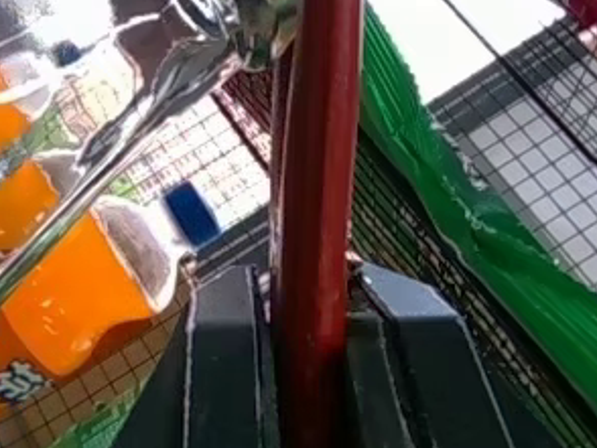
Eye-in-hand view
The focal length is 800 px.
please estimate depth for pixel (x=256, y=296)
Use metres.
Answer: The camera is 0.082 metres from pixel (x=256, y=296).
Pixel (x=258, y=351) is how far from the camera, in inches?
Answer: 2.9 inches from the camera.
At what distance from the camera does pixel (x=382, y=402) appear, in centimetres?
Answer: That's 6.9 centimetres.
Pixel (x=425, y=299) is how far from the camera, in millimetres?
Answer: The camera is 82 millimetres from pixel (x=425, y=299).
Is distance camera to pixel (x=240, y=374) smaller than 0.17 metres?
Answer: yes
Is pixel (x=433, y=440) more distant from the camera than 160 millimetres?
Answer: no
